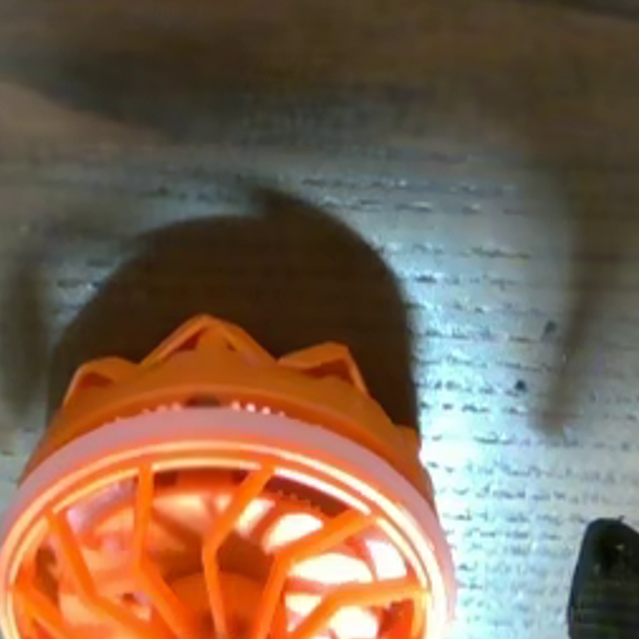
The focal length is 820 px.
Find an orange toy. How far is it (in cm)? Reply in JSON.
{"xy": [226, 577], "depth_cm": 8.3}
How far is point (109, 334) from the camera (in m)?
0.10
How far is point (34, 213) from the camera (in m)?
0.09
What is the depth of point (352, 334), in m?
0.10
